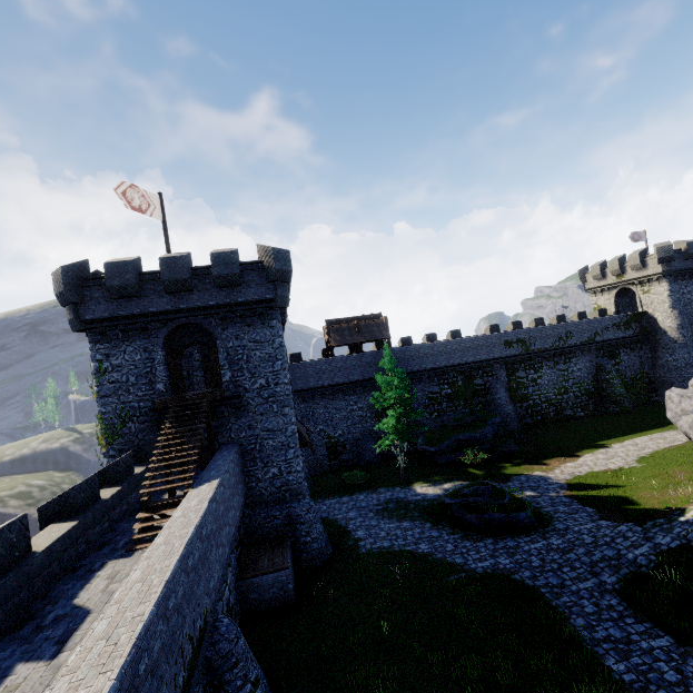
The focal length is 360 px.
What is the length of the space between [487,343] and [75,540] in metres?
35.4

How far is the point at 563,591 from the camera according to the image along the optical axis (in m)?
14.1

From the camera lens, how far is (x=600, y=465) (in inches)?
1000

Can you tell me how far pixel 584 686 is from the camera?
10401 mm

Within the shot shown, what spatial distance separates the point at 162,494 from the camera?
15.7m

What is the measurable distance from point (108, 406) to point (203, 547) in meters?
12.1

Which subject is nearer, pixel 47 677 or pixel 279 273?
pixel 47 677

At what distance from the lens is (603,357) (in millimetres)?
40007

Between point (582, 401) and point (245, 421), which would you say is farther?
point (582, 401)

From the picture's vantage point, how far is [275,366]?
19.9 m

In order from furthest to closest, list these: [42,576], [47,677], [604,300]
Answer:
1. [604,300]
2. [42,576]
3. [47,677]

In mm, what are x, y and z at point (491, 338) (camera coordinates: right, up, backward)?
(15051, 799, -37120)

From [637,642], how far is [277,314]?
19420 mm

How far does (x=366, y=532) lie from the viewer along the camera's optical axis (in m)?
20.8

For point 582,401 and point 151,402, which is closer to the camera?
point 151,402

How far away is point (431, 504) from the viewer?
2331 centimetres

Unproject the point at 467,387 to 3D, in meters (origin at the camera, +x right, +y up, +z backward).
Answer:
(12.57, -4.29, -37.03)

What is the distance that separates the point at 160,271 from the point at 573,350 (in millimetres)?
40512

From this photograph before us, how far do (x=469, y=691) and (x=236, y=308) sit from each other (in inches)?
699

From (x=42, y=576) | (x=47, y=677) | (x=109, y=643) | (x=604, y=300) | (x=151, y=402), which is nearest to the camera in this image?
(x=109, y=643)

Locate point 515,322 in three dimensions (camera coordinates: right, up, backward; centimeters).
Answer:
(2012, 290, -4243)

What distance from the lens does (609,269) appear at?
143ft

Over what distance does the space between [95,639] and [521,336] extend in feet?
130
